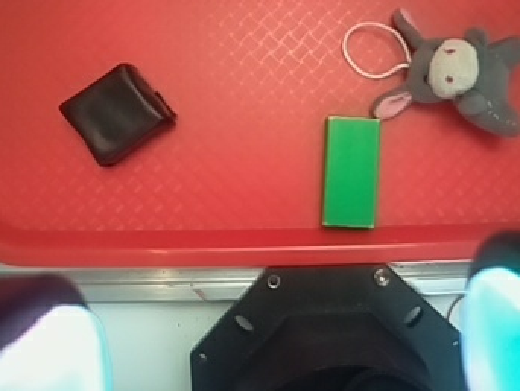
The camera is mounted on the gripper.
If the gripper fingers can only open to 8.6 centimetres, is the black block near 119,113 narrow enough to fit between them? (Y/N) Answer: Y
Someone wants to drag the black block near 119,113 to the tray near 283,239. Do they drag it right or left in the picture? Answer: right
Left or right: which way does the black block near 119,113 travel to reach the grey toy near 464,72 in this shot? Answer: right
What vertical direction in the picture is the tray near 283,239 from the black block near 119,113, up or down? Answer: down
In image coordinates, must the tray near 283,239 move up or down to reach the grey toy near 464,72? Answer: up
